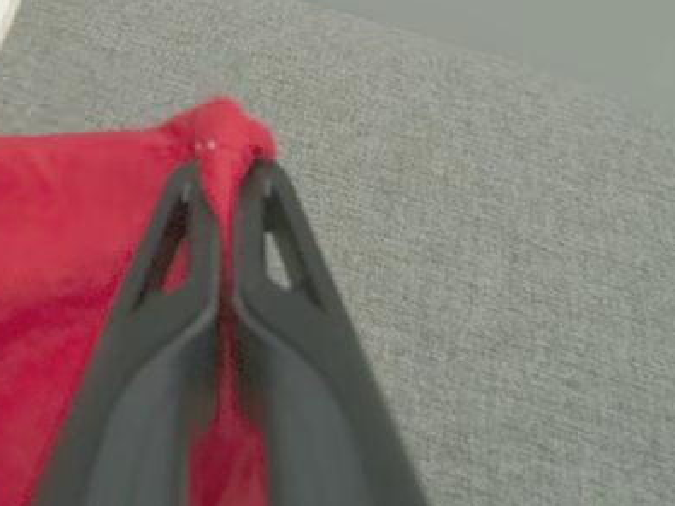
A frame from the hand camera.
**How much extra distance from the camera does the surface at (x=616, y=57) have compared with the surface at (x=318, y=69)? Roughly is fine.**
Depth difference is 34 centimeters.

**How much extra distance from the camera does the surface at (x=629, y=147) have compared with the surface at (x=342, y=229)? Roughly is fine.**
Depth difference is 6 centimeters.

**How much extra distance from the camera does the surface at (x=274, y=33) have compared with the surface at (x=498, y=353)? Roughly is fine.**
Depth difference is 5 centimeters.

